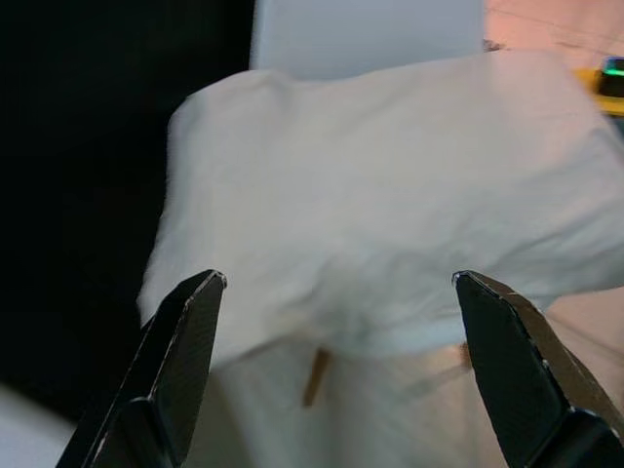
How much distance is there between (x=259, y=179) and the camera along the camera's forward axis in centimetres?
44.9

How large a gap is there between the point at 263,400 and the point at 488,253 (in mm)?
633

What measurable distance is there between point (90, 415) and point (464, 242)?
0.39m

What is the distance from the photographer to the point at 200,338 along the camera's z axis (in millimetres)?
90

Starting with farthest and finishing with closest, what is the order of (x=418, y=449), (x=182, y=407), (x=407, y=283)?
(x=418, y=449) → (x=407, y=283) → (x=182, y=407)

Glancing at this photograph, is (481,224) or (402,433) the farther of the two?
(402,433)

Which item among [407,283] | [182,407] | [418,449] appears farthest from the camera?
[418,449]

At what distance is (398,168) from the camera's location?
0.43m

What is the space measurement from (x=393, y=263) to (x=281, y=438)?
22.94 inches

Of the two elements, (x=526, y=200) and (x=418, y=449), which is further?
(x=418, y=449)

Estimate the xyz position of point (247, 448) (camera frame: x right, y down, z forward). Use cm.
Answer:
(-13.8, 44.1, 80.7)

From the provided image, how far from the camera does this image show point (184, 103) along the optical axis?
528 mm

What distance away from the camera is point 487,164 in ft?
1.40

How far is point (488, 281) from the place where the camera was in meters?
0.10

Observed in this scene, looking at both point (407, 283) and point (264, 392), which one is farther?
point (264, 392)

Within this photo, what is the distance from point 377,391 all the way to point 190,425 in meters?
0.84

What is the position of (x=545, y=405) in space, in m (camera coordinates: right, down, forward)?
(0.042, 0.031, 0.072)

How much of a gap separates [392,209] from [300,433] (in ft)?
1.98

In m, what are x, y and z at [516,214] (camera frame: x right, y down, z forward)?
(0.211, -0.019, 0.415)

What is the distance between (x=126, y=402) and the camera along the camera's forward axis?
0.221 feet

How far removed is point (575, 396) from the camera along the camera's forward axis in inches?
2.66

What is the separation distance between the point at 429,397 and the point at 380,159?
616mm

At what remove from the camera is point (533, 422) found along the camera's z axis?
74 millimetres
